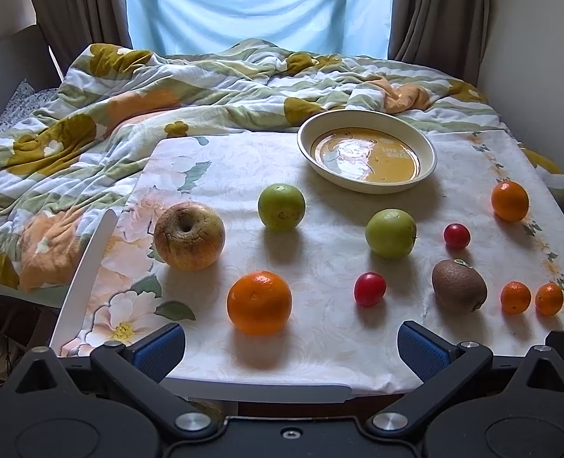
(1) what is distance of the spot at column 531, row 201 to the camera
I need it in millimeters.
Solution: It's 404 mm away.
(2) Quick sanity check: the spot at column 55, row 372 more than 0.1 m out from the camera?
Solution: no
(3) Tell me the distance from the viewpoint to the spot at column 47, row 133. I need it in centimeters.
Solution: Close to 82.1 cm.
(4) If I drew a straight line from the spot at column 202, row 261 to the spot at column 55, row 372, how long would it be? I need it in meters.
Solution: 0.238 m
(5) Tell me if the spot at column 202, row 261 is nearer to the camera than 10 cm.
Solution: no
